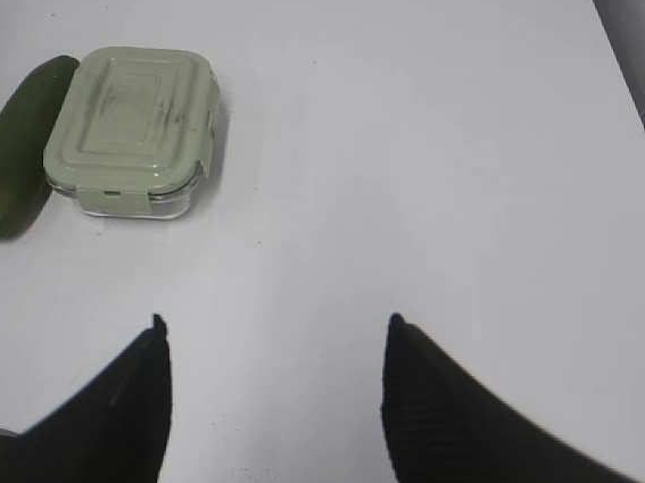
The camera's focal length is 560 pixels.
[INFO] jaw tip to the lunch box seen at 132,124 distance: 0.302 m
